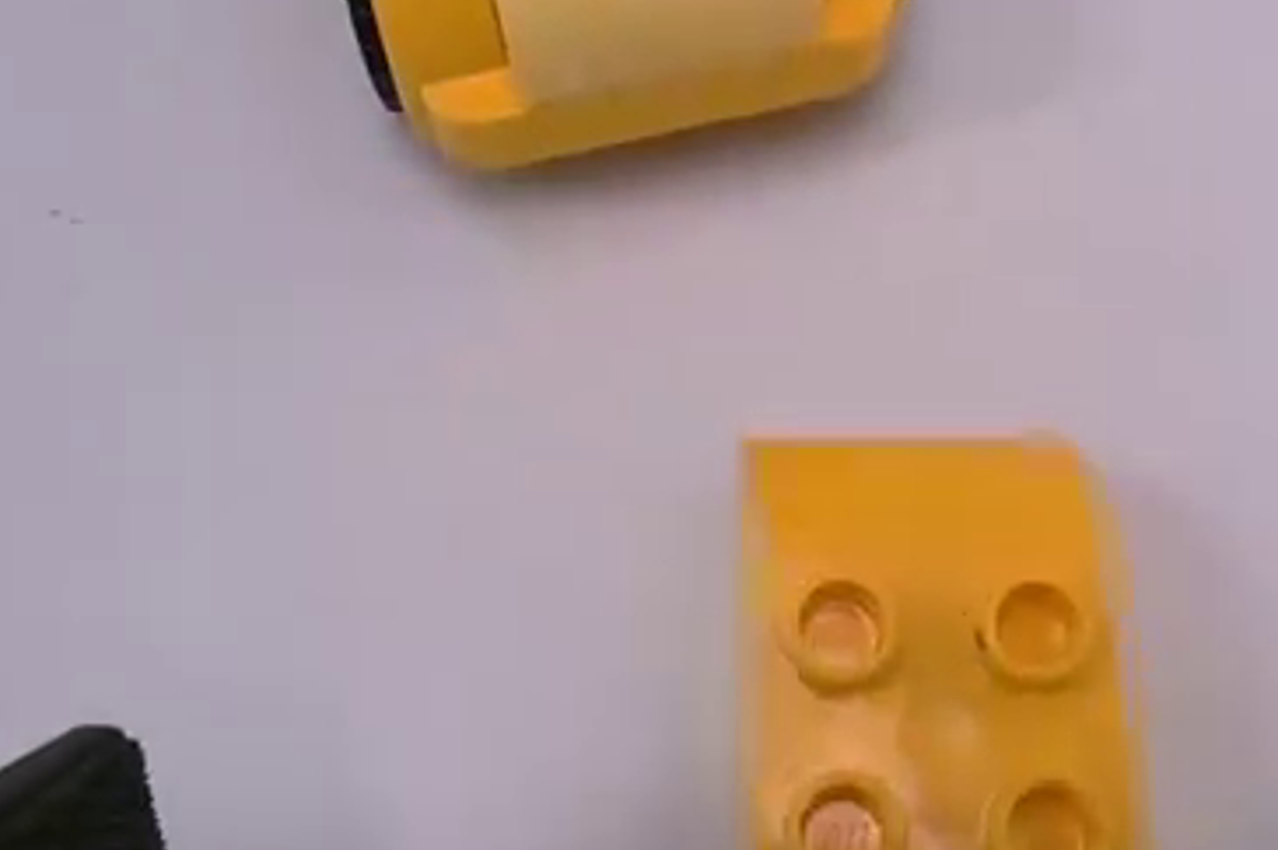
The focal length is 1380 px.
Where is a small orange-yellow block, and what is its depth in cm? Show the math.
Position in the image: (940, 844)
Opposite edges: (747, 778), (1139, 778)
Apparent size = 1139 - 747 = 392 px
True size ≈ 3.0 cm
Distance from the camera = focal length * true size / apparent size = 1380 * 3.0 / 392 = 10.6 cm
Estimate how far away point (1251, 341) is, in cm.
15.4
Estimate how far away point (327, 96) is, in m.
0.17
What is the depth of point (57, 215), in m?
0.16
